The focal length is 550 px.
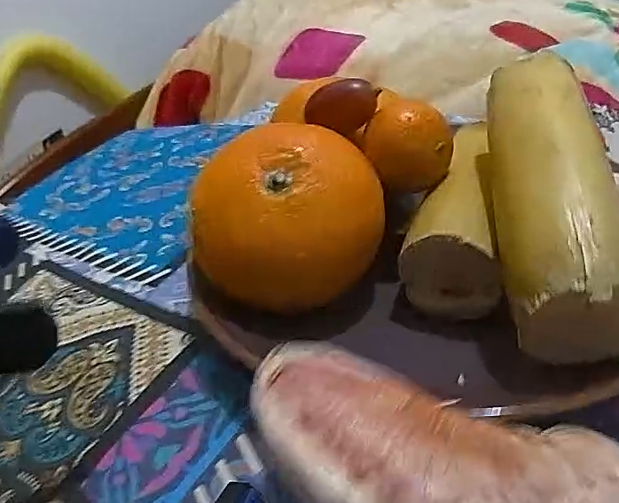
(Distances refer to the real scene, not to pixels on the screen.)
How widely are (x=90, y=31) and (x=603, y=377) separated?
1.485 meters

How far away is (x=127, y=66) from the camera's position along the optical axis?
4.699ft

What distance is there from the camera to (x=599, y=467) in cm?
10.3

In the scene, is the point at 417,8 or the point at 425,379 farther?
the point at 417,8

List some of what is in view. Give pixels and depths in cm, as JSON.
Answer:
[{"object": "pomelo segment", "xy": [448, 477], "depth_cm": 10.0}]

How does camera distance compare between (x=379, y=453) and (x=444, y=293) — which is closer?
(x=379, y=453)

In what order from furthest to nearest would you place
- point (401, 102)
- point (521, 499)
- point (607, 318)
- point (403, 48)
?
1. point (403, 48)
2. point (401, 102)
3. point (607, 318)
4. point (521, 499)

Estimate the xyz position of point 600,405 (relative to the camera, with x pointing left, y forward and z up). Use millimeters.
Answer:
(-86, 142, -45)

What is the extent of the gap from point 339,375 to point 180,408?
0.071 meters

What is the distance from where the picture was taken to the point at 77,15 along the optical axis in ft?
4.074

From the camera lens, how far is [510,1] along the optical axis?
72.7cm

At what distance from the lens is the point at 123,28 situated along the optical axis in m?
1.385

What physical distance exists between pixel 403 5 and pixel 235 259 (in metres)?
0.614

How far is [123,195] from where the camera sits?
0.309 meters

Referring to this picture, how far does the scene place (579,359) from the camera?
0.424ft

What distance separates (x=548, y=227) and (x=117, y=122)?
2.368ft

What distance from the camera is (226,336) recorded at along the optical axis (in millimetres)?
157

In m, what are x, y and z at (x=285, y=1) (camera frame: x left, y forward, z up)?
(0.048, 0.705, 0.345)
